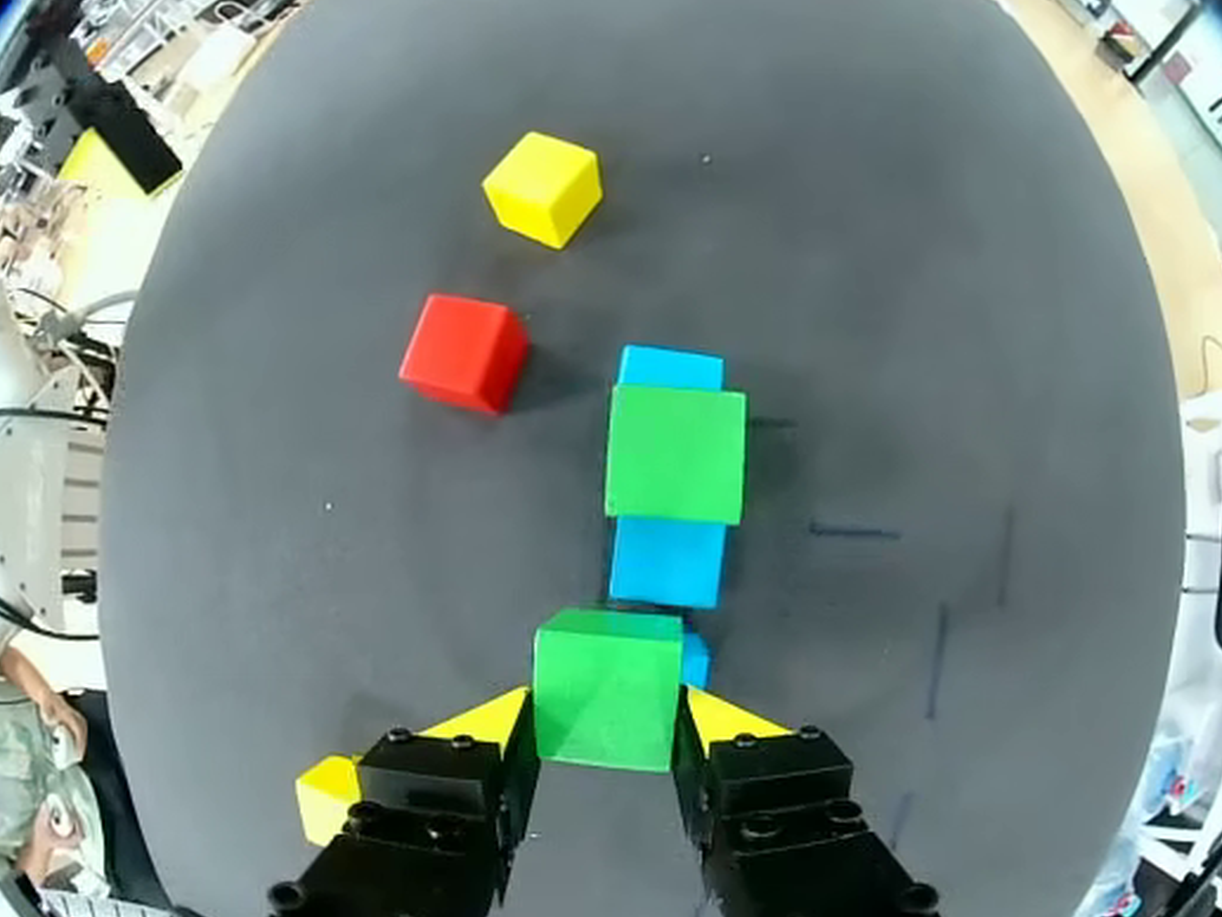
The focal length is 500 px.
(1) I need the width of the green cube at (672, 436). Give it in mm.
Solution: 30 millimeters.
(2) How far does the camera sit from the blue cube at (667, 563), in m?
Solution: 0.137 meters.
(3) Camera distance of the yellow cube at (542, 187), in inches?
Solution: 5.6 inches.
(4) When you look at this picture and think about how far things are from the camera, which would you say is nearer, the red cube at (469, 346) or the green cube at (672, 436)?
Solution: The green cube.
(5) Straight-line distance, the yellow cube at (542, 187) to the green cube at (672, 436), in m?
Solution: 0.107 meters.
